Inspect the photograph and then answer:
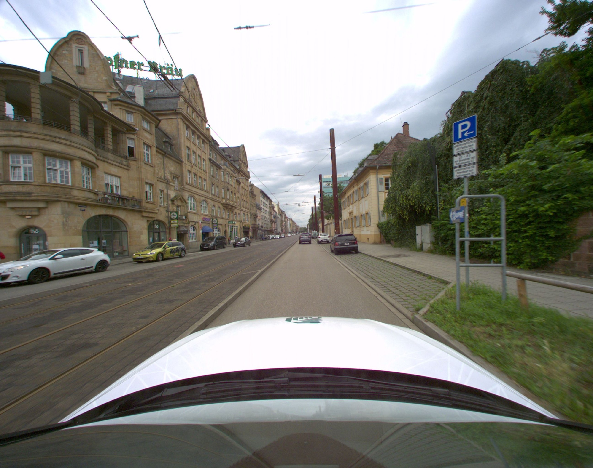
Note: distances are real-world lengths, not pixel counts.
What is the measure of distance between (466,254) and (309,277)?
6.86 meters

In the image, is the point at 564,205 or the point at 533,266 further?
the point at 533,266

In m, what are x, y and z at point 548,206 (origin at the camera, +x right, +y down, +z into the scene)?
(6.43, -0.68, 5.77)

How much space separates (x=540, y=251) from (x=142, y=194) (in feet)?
90.6

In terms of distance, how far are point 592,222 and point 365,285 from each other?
17.7 ft

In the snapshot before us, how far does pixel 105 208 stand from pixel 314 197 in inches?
2138

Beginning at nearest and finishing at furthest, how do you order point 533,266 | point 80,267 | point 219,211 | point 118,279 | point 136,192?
point 533,266
point 118,279
point 80,267
point 136,192
point 219,211

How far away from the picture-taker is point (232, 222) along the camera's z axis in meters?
47.9

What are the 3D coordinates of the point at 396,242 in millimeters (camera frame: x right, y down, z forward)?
(6818, 696, 15820)

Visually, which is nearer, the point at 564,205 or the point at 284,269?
the point at 564,205

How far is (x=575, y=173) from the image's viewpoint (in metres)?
5.40

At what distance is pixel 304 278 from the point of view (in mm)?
7534

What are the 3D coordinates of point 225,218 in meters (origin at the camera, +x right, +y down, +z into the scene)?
(-15.72, -3.00, 46.65)

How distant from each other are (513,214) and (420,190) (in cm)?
477

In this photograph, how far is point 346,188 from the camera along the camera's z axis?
31435 mm

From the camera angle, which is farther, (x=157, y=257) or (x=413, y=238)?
(x=157, y=257)

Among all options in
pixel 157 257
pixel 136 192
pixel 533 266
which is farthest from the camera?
pixel 136 192

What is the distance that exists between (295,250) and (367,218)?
9130mm

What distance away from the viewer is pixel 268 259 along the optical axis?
40.3ft

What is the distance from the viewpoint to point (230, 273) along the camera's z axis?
333 inches

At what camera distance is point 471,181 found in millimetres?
9078

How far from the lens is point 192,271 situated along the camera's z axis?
927cm

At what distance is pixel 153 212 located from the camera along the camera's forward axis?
23.5 metres
